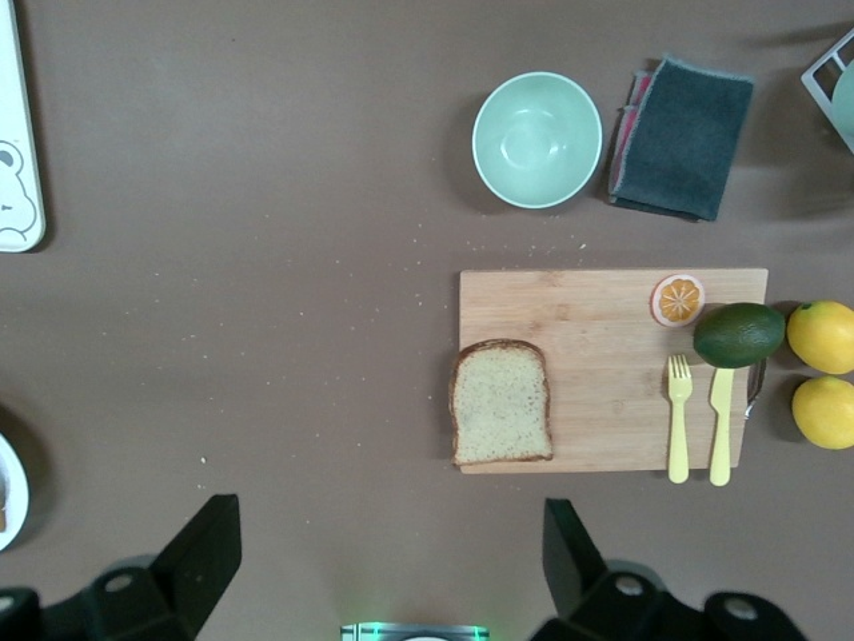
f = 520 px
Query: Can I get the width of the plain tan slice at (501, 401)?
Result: Approximately 108 millimetres.
